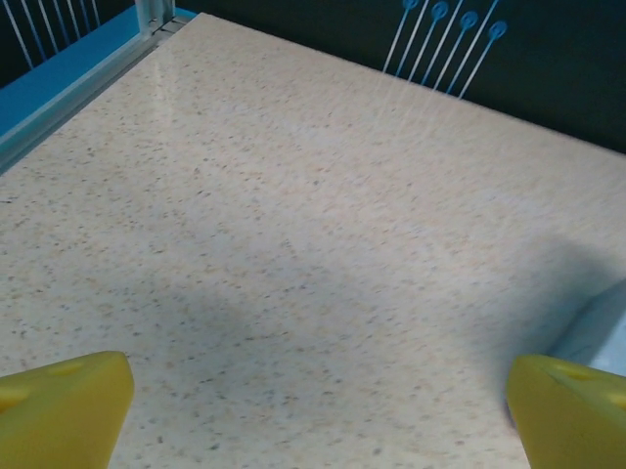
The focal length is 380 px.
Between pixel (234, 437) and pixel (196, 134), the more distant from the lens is pixel (196, 134).
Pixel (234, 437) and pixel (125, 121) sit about 28.4 cm from each other.
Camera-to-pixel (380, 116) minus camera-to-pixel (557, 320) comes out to 13.2 cm.
